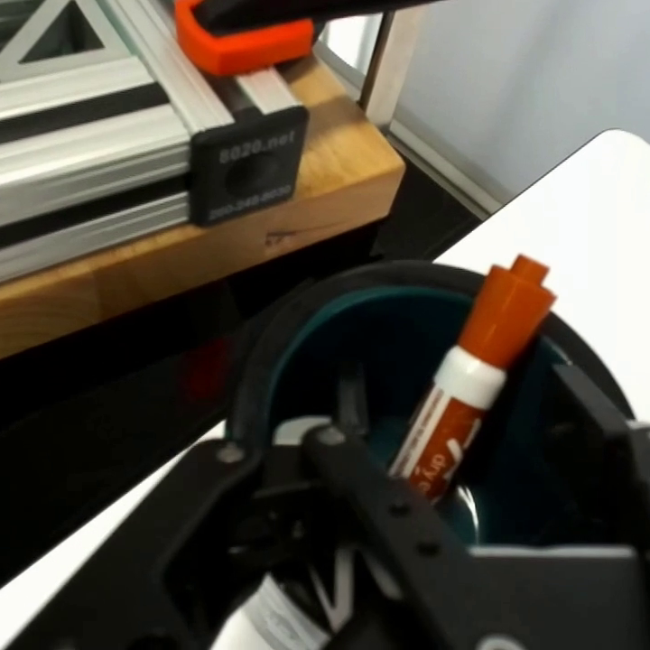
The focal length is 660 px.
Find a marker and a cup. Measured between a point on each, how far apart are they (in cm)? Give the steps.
Marker: pixel (441, 434), depth: about 16.7 cm
Cup: pixel (255, 378), depth: about 15.4 cm
Gap across the image: about 4.8 cm
Depth gap = 16.7 - 15.4 = 1.3 cm
Distance = sqrt(gap across the image^2 + depth gap^2) = sqrt(4.8^2 + 1.3^2) = 5.0 cm
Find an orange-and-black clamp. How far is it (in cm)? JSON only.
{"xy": [243, 41], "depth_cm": 19.5}
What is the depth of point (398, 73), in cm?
26.3
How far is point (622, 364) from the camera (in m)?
0.297
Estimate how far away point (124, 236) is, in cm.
20.1
